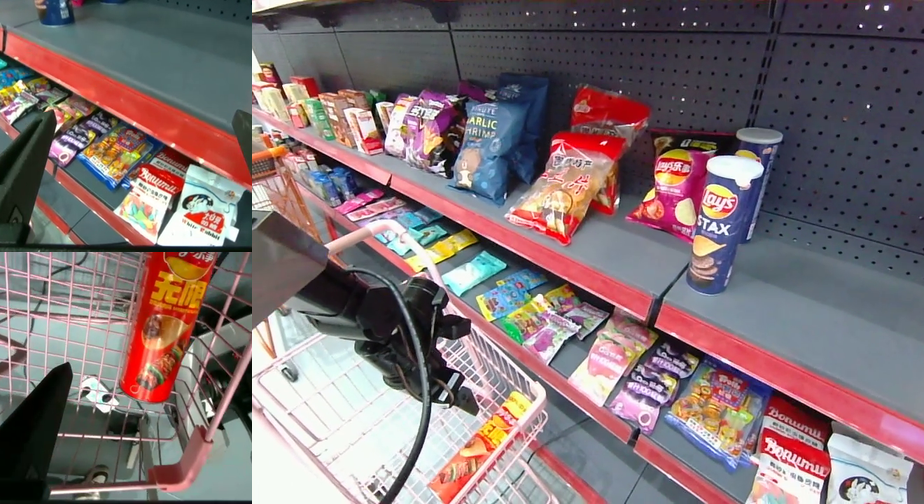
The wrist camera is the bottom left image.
<question>Measure the straight-line distance from the spot at (144, 300) to the spot at (138, 423).
A. 92 cm
B. 50 cm
C. 169 cm
D. 314 cm</question>
<answer>A</answer>
<question>Which is the far one, the spot at (138, 423) or the spot at (174, 356)?
A. the spot at (174, 356)
B. the spot at (138, 423)</question>
<answer>B</answer>
<question>Let me know the depth of the spot at (189, 321).
A. 35 cm
B. 15 cm
C. 23 cm</question>
<answer>C</answer>
<question>What's the distance to the red can located at (161, 329) from the camera position?
A. 11 cm
B. 22 cm
C. 48 cm</question>
<answer>B</answer>
<question>Is the spot at (152, 370) further away from the camera than the spot at (109, 469)?
A. No
B. Yes</question>
<answer>A</answer>
